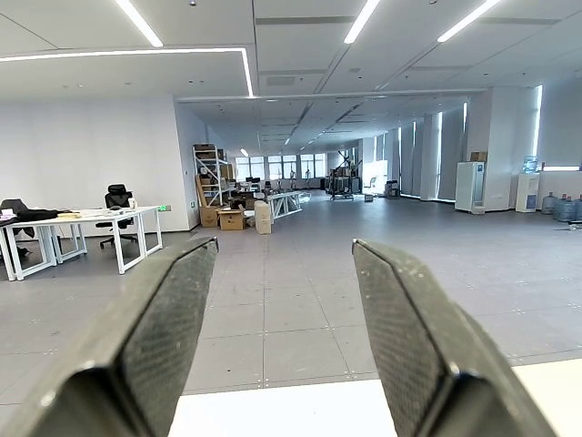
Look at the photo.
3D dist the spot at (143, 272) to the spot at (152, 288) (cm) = 0.7
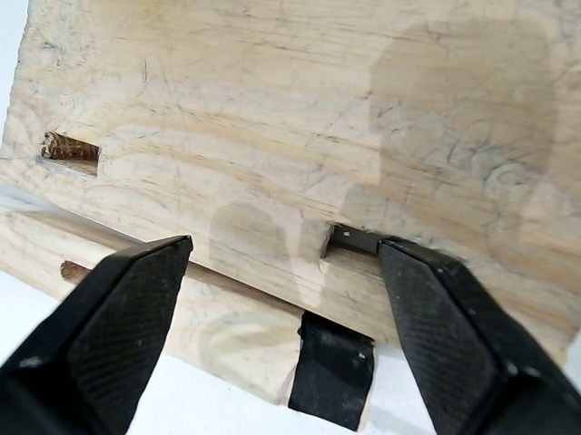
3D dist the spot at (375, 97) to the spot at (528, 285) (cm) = 7.5
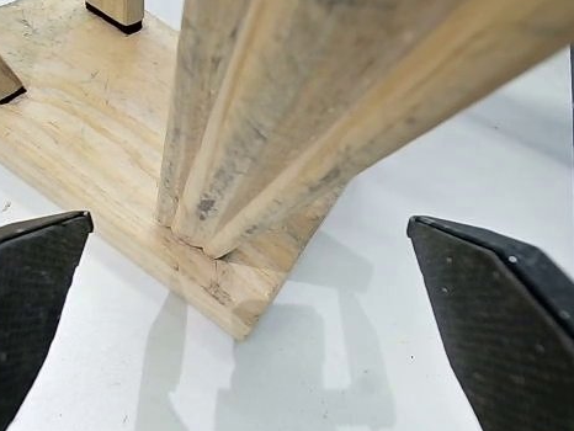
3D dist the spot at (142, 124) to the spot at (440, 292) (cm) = 17.1
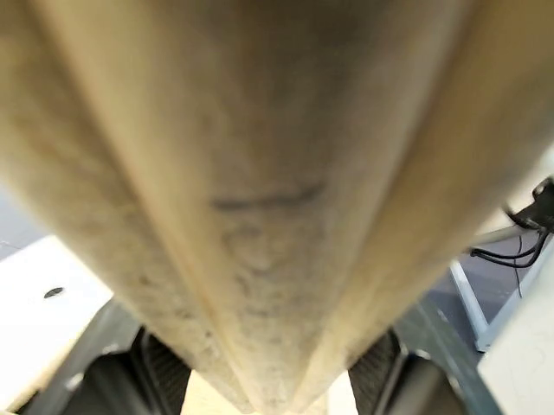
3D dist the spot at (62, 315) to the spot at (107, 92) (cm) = 45.9
